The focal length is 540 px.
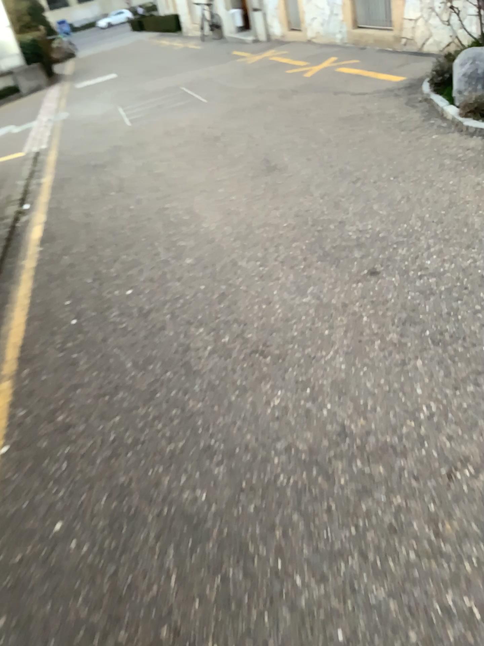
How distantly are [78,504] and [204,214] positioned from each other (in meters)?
2.46

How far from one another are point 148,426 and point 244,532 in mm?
652

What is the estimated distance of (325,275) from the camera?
8.85 feet

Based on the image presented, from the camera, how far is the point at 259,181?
417cm

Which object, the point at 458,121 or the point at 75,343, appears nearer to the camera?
the point at 75,343

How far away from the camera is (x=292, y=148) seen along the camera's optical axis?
474cm

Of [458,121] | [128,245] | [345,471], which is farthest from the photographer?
[458,121]

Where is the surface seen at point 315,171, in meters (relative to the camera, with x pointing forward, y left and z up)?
(4.09, -0.56, 1.09)

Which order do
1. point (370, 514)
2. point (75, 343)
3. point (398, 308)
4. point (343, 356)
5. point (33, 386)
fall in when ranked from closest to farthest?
point (370, 514), point (343, 356), point (398, 308), point (33, 386), point (75, 343)

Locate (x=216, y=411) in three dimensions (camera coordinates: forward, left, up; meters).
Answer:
(2.04, 0.09, -0.36)

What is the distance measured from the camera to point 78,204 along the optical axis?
486cm

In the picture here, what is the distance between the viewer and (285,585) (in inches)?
55.0

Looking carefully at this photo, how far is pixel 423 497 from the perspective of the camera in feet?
4.98

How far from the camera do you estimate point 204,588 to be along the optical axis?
145 cm

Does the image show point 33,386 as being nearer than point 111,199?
Yes

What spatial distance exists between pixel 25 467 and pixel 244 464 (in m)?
0.87

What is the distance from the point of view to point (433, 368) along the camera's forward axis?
1.94 meters

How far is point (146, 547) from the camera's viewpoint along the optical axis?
160 cm

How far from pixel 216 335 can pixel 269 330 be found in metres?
0.25

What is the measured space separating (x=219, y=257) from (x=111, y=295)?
669 mm

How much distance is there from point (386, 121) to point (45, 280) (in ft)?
10.7

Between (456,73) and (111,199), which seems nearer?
(456,73)

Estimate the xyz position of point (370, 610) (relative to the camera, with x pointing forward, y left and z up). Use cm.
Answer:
(129, -31, -71)
